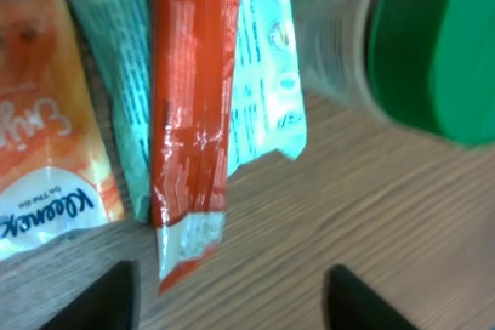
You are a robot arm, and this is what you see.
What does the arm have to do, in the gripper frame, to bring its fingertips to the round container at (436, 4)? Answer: Right: 2.0 inches / up: 2.4 inches / forward: 1.2 inches.
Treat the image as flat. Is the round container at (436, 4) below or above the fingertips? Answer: Above.
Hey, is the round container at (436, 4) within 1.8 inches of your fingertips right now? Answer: No.
